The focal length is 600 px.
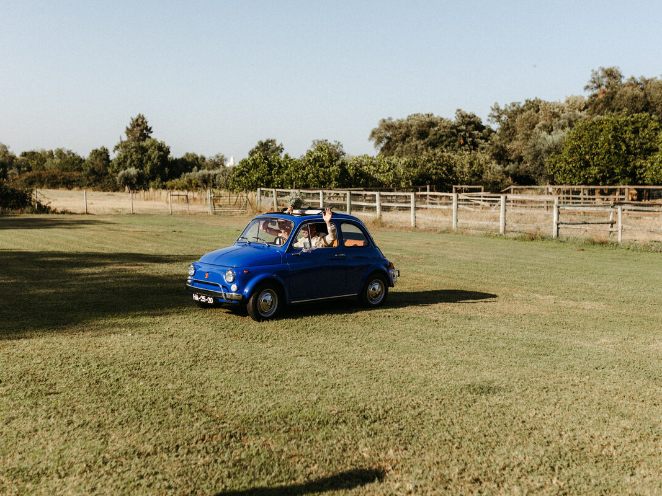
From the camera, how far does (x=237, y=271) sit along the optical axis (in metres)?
8.38

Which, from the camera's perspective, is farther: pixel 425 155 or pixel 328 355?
pixel 425 155

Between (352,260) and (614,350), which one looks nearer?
(614,350)

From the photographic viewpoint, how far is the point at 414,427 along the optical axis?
4.84m

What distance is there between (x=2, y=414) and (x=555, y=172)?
5481 centimetres

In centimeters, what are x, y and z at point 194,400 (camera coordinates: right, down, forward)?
(-122, 137, 531)

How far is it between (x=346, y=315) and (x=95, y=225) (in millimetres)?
23262

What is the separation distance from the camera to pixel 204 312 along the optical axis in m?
9.21

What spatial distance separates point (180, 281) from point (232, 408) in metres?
7.31

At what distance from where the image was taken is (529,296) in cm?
1138

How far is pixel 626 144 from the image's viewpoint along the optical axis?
49.9 m

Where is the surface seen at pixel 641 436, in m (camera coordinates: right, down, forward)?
(2.47, 1.50, 4.80)

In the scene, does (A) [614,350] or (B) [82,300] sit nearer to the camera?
(A) [614,350]

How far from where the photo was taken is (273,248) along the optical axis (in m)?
9.02

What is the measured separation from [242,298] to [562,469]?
513 cm

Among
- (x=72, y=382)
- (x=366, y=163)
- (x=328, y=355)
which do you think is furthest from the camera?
(x=366, y=163)

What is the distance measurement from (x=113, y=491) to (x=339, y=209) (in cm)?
3452

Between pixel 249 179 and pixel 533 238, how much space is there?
34.3 meters

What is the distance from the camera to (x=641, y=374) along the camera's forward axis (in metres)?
6.47

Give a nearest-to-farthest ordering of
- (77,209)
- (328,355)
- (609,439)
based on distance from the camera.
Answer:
1. (609,439)
2. (328,355)
3. (77,209)

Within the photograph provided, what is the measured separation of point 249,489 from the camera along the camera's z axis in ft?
12.5

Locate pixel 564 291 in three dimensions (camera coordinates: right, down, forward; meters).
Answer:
(4.64, 0.87, 11.98)

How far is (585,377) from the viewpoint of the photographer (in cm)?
627
